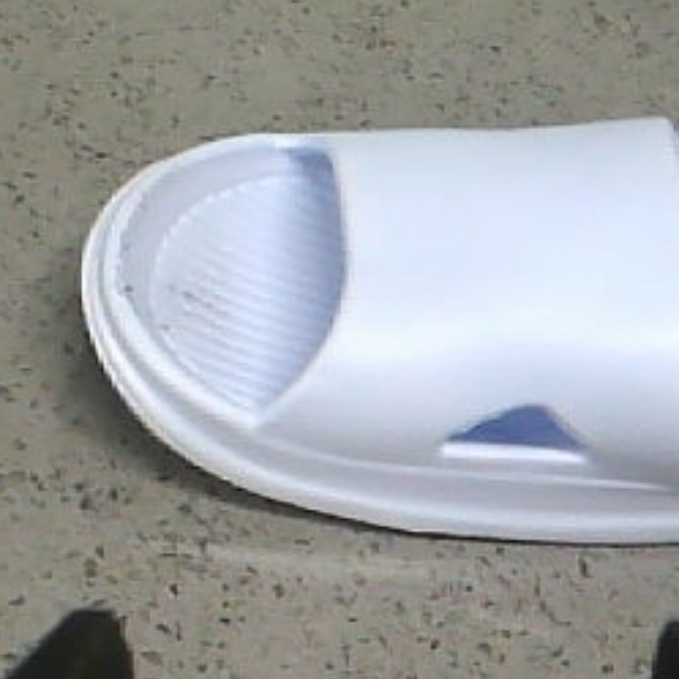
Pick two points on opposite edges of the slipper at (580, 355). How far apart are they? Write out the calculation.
True size ≈ 9.1 cm
Opposite edges: (579, 541), (582, 126)
Apparent size = √((582 − 579)² + (541 − 126)²) = 415 px
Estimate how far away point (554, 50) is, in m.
0.396
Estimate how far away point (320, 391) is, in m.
0.255
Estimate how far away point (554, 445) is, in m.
0.273
